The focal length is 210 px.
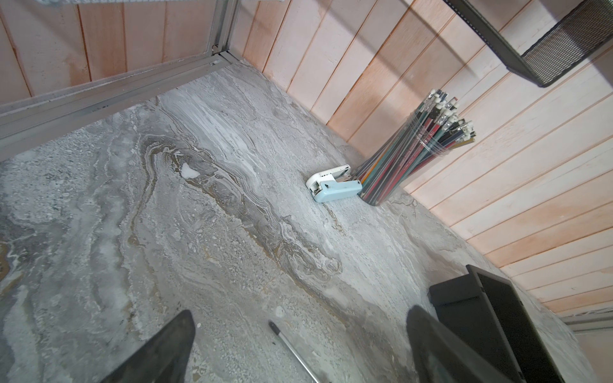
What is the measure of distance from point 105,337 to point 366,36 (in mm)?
525

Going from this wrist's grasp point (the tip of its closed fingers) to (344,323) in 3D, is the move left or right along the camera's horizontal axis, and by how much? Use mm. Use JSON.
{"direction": "right", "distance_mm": 49}

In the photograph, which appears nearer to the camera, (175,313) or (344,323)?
(175,313)

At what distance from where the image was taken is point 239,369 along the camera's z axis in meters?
0.179

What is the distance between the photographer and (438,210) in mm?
557

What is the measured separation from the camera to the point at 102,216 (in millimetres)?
188

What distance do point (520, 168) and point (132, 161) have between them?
67.5 cm

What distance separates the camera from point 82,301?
0.509 feet

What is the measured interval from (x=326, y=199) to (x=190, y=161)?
195 mm

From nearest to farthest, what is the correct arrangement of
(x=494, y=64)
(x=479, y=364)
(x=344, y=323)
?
(x=479, y=364) < (x=344, y=323) < (x=494, y=64)

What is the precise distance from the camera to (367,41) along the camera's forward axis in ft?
1.346

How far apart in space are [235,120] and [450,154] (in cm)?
45.9

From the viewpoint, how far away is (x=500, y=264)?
0.587 metres

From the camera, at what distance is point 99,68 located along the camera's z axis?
29.2 centimetres

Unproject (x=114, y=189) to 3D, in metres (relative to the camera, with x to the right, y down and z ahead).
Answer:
(-0.178, -0.005, 0.204)

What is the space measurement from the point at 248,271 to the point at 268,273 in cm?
2.2

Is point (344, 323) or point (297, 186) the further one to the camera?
point (297, 186)

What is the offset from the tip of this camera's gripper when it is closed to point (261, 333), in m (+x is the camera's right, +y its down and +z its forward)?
(-0.038, 0.071, 0.106)

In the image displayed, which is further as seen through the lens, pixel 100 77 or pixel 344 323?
pixel 100 77

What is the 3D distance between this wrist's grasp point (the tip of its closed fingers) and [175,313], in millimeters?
139

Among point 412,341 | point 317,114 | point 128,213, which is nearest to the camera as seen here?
point 412,341

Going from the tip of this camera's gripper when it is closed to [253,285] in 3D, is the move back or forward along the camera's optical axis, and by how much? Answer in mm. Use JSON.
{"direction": "forward", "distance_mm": 125}

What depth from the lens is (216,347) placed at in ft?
0.587

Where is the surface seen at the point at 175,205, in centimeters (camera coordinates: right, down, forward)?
(-13.2, 1.1, 22.5)

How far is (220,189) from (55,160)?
0.143m

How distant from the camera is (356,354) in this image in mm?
236

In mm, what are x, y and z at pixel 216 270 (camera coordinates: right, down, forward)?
(-84, 70, 211)
